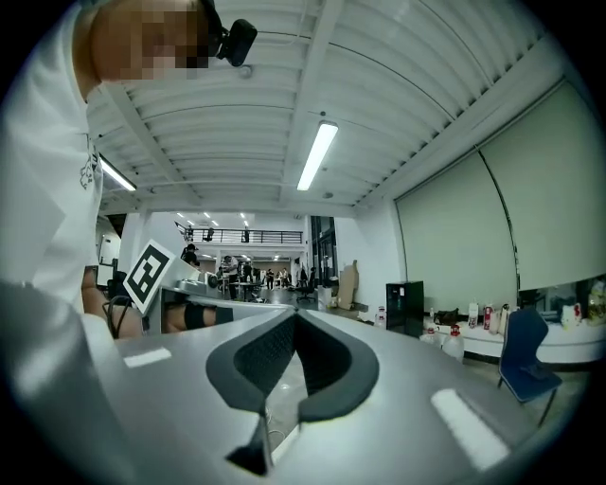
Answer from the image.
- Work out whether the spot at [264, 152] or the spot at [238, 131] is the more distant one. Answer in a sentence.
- Between the spot at [264, 152] and the spot at [238, 131], the greater distance from the camera belongs to the spot at [264, 152].
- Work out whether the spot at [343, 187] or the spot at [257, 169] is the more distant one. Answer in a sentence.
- Between the spot at [343, 187] and the spot at [257, 169], the greater distance from the camera belongs to the spot at [343, 187].
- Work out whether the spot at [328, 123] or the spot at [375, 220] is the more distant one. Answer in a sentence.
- Between the spot at [328, 123] and the spot at [375, 220], the greater distance from the camera belongs to the spot at [375, 220].
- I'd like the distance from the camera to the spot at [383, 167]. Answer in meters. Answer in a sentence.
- From the lens, the spot at [383, 167] is about 2.23 metres away.
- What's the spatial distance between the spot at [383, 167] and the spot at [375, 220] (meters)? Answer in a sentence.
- Between the spot at [383, 167] and the spot at [375, 220], the distance is 1.25 metres.
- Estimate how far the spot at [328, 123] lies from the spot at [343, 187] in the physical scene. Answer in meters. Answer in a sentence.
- From the spot at [343, 187] to the spot at [328, 123] it is 1.88 metres.
